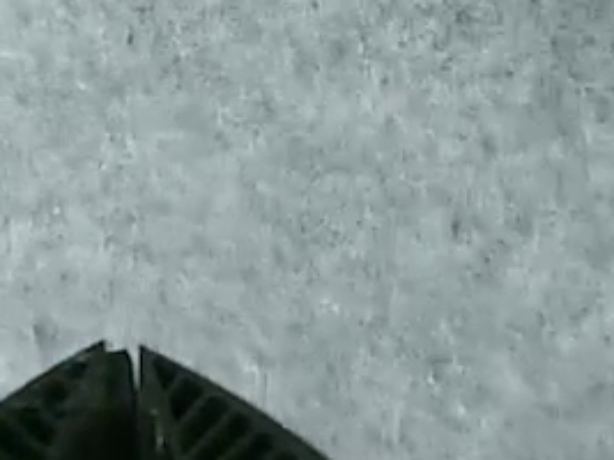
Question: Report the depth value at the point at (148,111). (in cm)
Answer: 22.7 centimetres.

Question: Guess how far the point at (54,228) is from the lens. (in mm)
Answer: 233 millimetres.

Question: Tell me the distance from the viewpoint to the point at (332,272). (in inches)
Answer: 8.9 inches.

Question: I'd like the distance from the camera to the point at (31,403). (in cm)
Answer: 11.7 centimetres.

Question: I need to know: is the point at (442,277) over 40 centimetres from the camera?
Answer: Nope.

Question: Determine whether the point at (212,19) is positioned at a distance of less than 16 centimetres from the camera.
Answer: Nope.

